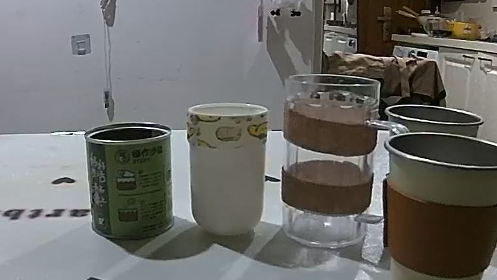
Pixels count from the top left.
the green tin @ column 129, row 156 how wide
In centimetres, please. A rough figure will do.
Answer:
7 centimetres.
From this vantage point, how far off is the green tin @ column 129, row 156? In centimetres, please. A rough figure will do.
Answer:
37 centimetres.
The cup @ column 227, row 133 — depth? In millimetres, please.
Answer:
360 millimetres.
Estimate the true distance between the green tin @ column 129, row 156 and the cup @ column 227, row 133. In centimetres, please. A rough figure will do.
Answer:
8 centimetres.
